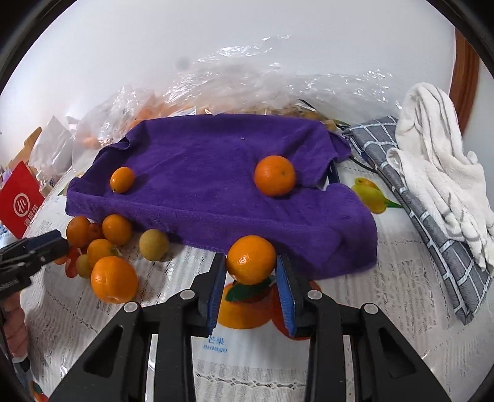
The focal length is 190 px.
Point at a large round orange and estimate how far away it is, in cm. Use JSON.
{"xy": [275, 176], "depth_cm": 17.3}
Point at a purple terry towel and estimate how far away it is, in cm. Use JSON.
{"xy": [194, 190], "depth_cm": 20.6}
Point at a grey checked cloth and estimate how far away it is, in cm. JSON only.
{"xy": [376, 145], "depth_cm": 21.7}
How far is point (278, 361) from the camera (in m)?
0.099
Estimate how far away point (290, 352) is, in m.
0.103
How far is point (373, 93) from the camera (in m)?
0.194
